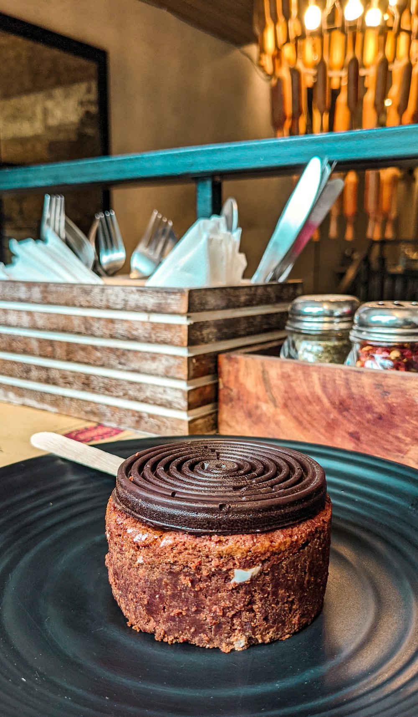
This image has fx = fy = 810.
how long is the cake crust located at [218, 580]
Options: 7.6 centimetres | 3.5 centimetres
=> 7.6 centimetres
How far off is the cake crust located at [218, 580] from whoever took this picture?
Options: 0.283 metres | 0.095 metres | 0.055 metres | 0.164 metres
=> 0.283 metres
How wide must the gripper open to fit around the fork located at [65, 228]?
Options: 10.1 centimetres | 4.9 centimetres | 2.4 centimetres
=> 2.4 centimetres
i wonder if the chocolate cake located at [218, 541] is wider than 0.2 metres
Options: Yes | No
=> No
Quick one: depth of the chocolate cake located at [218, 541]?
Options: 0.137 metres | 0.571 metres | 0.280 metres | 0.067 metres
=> 0.280 metres
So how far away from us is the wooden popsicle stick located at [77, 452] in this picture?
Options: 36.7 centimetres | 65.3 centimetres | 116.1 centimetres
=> 36.7 centimetres
